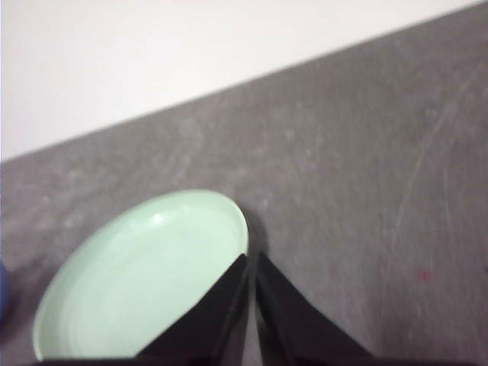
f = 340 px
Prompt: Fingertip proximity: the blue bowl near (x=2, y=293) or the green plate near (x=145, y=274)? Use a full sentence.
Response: Out of the blue bowl near (x=2, y=293) and the green plate near (x=145, y=274), the TCP is closer to the green plate.

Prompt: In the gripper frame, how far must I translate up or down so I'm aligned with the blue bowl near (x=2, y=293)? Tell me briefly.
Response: Go 154 mm down.

